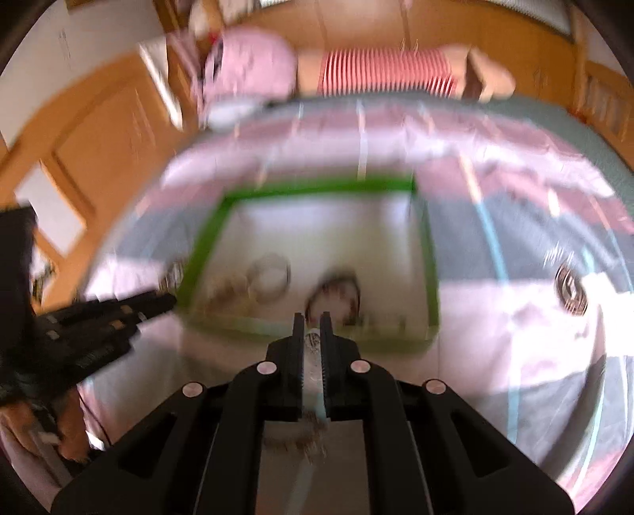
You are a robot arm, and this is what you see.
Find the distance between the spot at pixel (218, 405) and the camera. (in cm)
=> The camera is 6.2 cm from the spot at pixel (218, 405).
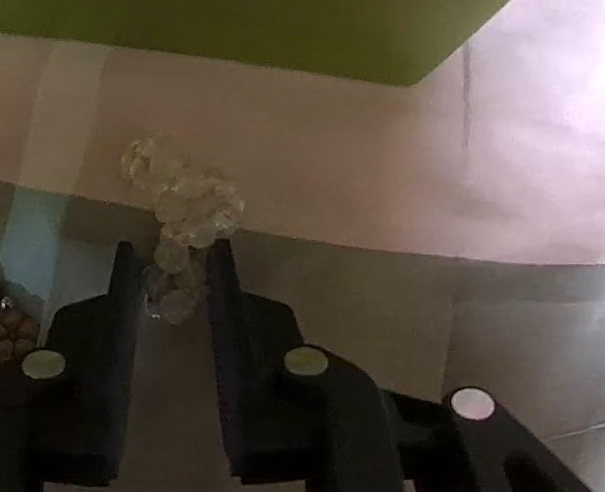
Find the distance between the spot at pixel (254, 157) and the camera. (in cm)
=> The camera is 13.9 cm from the spot at pixel (254, 157).
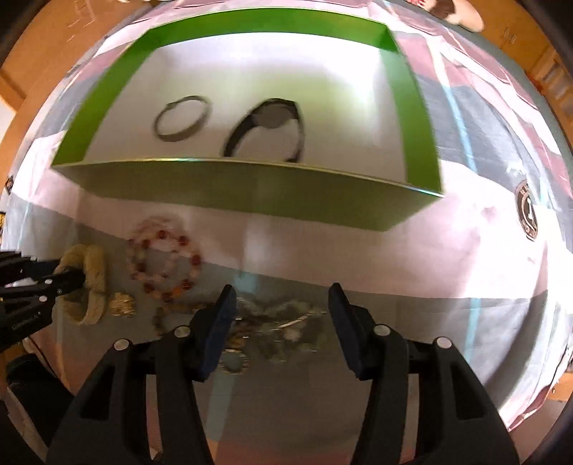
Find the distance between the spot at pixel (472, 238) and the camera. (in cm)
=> The camera is 14.9 cm from the spot at pixel (472, 238).
